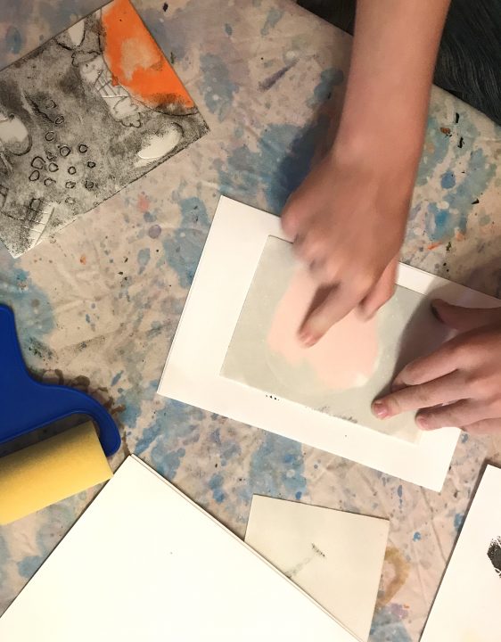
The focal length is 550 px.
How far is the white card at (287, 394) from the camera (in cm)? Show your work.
Endpoints: (175, 332), (460, 433)
Real size ~ 29.6 cm
Size in pixels = sqrt((460 - 175)**2 + (433 - 332)**2) = 302 px
Depth = focal length * real size / size in pixels = 550 * 29.6 / 302 = 53.9 cm
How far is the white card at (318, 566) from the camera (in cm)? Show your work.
Endpoints: (244, 541), (382, 567)
Real size ~ 14.4 cm
Size in pixels = sqrt((382 - 244)**2 + (567 - 541)**2) = 140 px
Depth = focal length * real size / size in pixels = 550 * 14.4 / 140 = 56.6 cm
